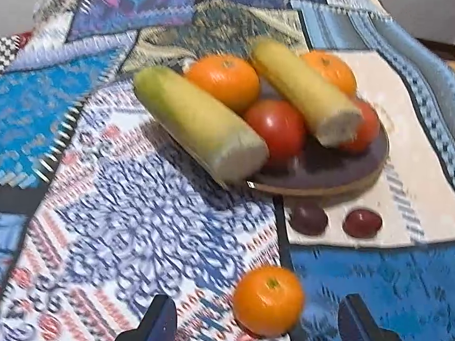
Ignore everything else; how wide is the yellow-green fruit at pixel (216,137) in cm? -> 3.5 cm
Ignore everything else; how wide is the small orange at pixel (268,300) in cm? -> 3.3 cm
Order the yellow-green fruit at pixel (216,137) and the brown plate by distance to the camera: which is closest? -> the yellow-green fruit
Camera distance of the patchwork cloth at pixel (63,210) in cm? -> 18.9 cm
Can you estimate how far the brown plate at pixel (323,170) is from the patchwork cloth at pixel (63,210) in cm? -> 19.1 cm
